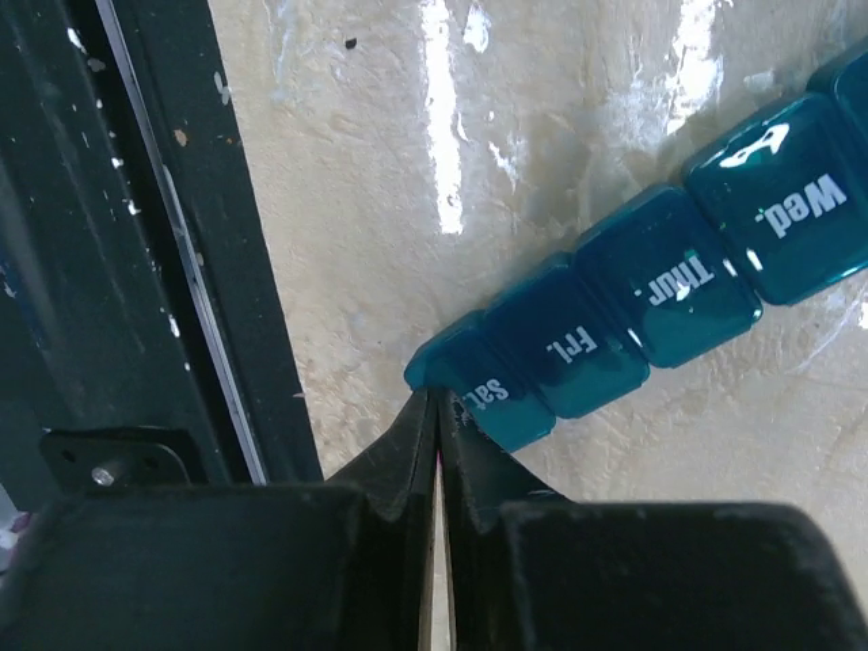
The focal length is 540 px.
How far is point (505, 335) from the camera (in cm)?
13.8
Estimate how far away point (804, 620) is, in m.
0.029
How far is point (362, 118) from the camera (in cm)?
14.4
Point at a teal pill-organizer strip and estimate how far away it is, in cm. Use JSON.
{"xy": [655, 285], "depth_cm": 12.2}
